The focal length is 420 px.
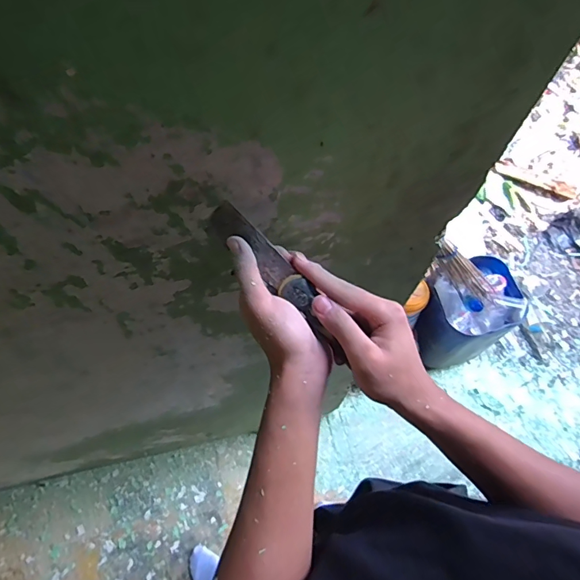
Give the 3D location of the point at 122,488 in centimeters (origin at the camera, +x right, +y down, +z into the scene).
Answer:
(-54.8, 64.6, 135.9)

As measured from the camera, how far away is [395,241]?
485 mm

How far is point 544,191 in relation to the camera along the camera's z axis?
199.8cm

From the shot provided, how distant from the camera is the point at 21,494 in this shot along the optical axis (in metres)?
1.34

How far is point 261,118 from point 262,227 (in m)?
0.13

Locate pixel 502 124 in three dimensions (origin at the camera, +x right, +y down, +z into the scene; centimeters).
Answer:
(17.3, -13.6, 34.0)

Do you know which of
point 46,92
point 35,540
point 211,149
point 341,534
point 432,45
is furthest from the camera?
point 35,540

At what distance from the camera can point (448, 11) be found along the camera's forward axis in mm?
242

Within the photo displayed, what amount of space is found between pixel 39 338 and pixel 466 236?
1748 millimetres

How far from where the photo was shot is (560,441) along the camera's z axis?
152.3cm

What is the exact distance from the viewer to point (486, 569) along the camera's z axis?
26.4 centimetres

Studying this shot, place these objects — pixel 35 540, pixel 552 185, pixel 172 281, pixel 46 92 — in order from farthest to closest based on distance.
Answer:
1. pixel 552 185
2. pixel 35 540
3. pixel 172 281
4. pixel 46 92

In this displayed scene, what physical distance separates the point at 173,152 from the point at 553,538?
35.7cm

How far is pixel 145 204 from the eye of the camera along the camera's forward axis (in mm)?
330

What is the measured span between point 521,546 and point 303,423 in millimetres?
165

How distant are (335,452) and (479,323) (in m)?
0.65

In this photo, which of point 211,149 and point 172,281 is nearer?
point 211,149

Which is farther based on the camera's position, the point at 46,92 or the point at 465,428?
the point at 465,428

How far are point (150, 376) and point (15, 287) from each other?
0.35 metres

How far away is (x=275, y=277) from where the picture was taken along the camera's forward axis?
0.37 meters

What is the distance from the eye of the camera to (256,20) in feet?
0.71

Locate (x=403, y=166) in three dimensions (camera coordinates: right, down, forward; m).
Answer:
(0.098, -0.107, 0.359)
